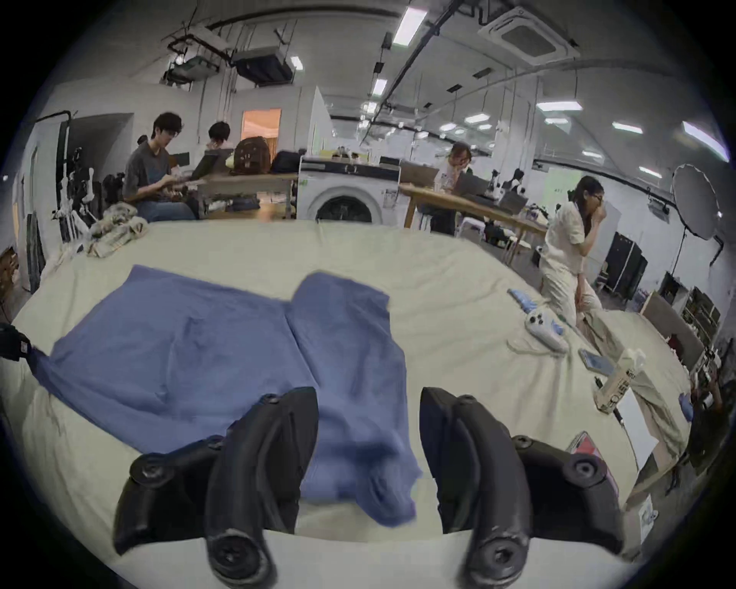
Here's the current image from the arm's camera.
Question: Does the point at (403, 169) or the point at (553, 236) sit farther from the camera?
Answer: The point at (403, 169).

Question: Looking at this photo, is the point at (356, 204) or the point at (337, 104) farther from where the picture was taken?
Answer: The point at (337, 104).

Question: Determine the distance from the point at (403, 169) to the point at (356, 204).
Answer: ~53.9 centimeters.

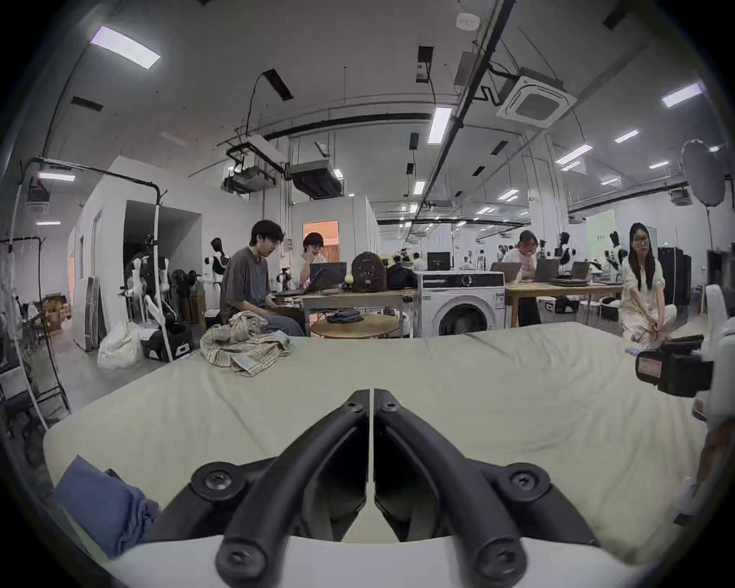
Question: Does the point at (512, 284) or the point at (245, 177) sit farther from the camera?
Answer: The point at (245, 177).

Question: Looking at this photo, is the point at (362, 216) or the point at (192, 342) farther from where the picture was taken?
Answer: The point at (362, 216).

Question: Determine the distance from the point at (512, 284) to the point at (245, 177).
Answer: ~578.6 centimeters.

